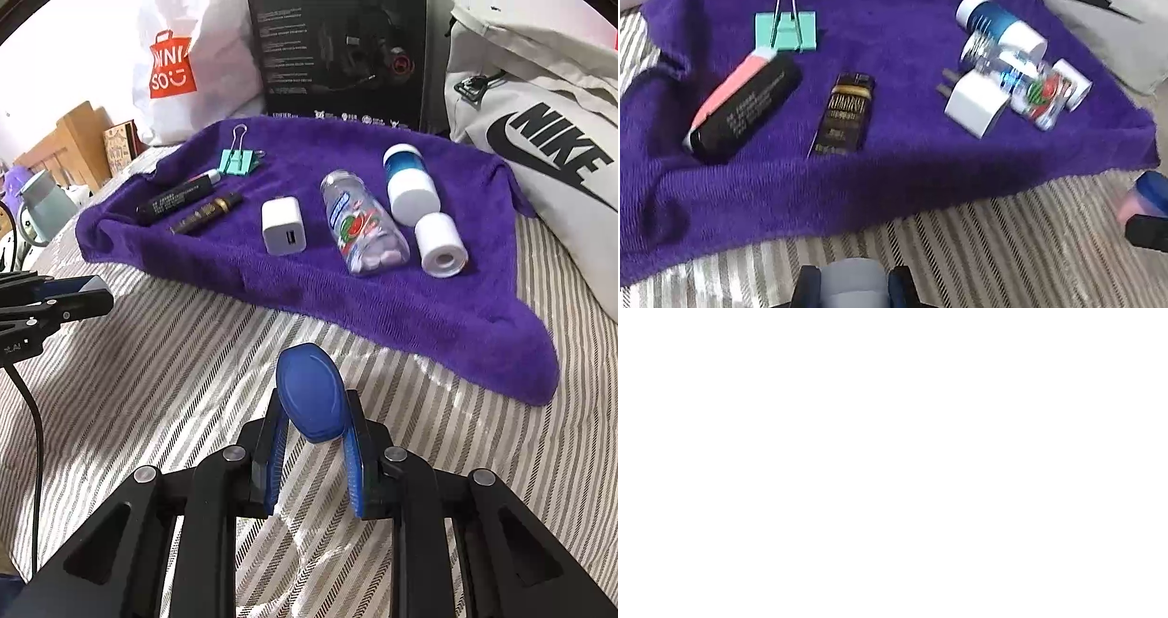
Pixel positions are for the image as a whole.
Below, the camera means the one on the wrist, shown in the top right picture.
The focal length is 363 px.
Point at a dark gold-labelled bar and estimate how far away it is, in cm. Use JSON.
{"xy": [845, 117], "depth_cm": 18.8}
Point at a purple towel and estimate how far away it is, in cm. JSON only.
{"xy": [907, 176], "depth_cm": 15.2}
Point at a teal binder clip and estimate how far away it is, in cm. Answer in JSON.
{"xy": [786, 26], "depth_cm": 22.4}
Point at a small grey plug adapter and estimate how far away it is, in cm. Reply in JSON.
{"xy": [852, 291], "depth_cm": 10.8}
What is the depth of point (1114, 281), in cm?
17.0
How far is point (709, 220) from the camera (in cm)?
14.2
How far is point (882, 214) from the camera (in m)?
0.17
